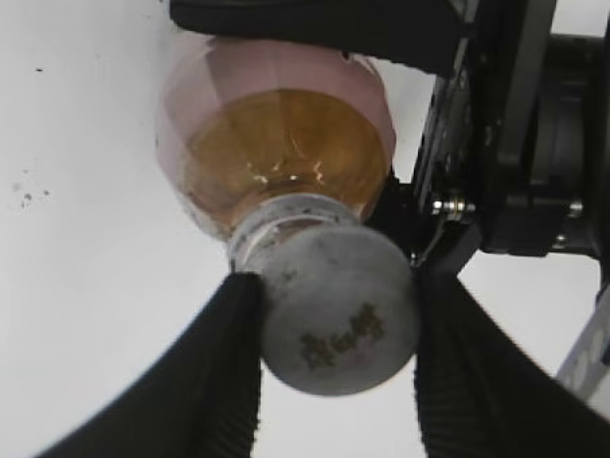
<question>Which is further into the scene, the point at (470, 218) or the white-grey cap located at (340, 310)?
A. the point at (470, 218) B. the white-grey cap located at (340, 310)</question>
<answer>A</answer>
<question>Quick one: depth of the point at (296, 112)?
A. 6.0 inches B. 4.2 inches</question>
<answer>A</answer>
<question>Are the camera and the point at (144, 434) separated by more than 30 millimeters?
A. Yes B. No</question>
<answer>A</answer>
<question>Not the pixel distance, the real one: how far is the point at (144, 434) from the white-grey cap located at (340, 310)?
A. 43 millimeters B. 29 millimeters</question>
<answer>A</answer>
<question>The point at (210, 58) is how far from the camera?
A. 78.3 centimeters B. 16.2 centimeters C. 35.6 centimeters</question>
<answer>B</answer>
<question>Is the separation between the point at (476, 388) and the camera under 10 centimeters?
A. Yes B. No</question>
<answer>A</answer>
